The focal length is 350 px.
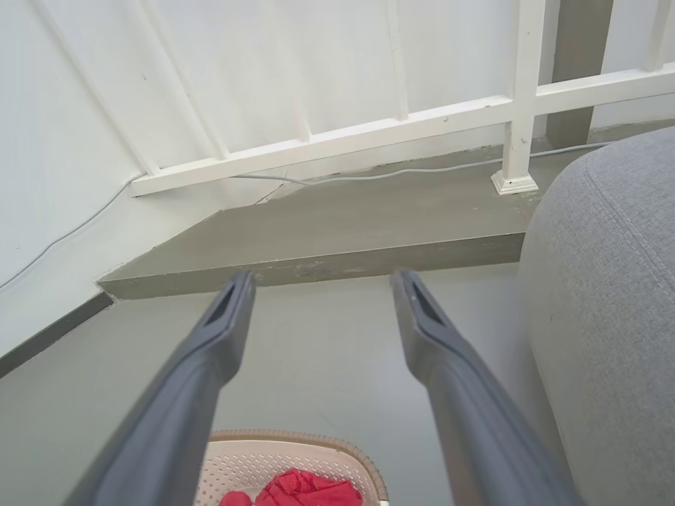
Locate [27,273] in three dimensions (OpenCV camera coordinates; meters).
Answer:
(-0.711, 0.046, 0.719)

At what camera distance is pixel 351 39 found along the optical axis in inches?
30.41

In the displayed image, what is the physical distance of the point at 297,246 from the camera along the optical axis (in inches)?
29.21

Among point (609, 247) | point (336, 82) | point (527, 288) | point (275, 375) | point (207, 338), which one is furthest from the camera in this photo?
point (336, 82)

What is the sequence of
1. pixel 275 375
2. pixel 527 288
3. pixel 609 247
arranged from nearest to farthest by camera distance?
pixel 609 247
pixel 527 288
pixel 275 375

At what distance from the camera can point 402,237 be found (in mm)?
681

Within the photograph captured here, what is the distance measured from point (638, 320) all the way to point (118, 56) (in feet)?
2.995

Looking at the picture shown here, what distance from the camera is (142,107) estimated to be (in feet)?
2.423

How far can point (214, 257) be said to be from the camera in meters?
0.786

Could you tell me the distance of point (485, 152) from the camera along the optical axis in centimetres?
84.0

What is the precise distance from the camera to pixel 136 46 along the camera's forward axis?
684 millimetres

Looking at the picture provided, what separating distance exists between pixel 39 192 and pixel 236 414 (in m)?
0.630

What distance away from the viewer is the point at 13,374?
2.466 ft

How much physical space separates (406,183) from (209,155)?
0.500m

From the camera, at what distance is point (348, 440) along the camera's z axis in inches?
19.24

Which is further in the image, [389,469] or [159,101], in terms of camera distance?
[159,101]

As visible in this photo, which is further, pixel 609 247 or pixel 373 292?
pixel 373 292

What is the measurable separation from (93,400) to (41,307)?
312 millimetres

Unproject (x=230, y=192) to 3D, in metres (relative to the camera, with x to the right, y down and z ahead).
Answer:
(-0.300, -0.169, 0.950)

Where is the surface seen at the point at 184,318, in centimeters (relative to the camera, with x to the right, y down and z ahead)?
(-34.7, 14.9, 75.6)

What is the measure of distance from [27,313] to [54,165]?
1.212 ft

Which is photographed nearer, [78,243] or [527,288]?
[527,288]
